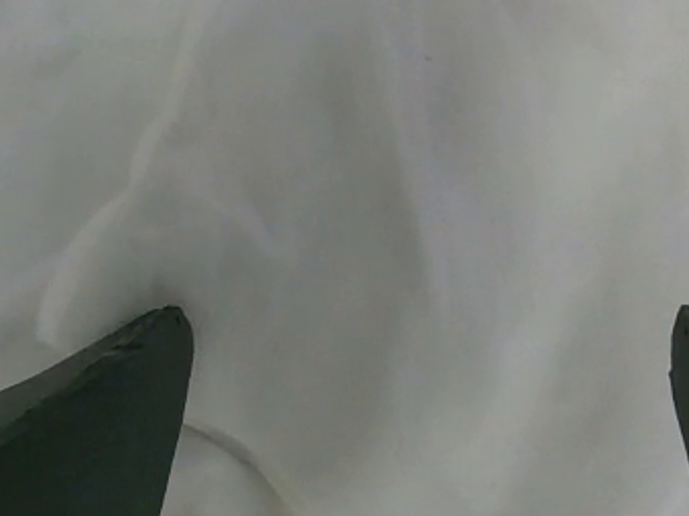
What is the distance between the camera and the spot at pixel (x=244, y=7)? around 16.6 centimetres
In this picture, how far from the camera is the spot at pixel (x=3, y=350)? around 16.0 centimetres
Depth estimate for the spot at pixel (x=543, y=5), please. around 19.2 centimetres
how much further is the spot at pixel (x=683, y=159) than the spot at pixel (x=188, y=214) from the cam around 4.8 centimetres
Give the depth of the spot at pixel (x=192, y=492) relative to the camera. around 17.8 centimetres
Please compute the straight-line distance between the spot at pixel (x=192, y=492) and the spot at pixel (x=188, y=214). around 5.5 centimetres
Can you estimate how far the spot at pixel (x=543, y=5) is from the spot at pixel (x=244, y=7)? around 6.9 centimetres
